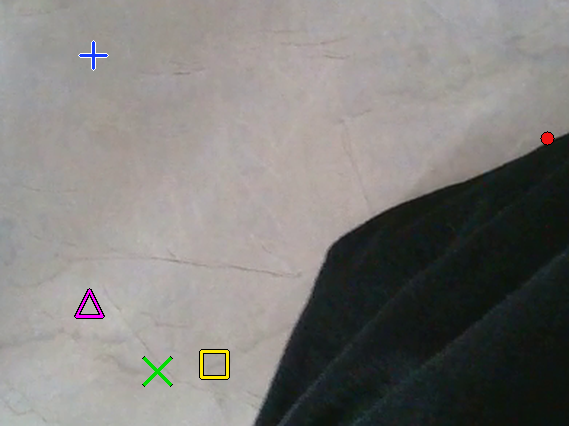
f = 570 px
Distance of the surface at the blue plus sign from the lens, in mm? 278 mm
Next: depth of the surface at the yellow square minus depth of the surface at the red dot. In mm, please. 55 mm
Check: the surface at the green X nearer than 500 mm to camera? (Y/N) Y
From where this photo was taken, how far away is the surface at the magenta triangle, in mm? 266 mm
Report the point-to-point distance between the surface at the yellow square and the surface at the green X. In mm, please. 31 mm
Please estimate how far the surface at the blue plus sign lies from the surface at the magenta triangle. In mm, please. 117 mm
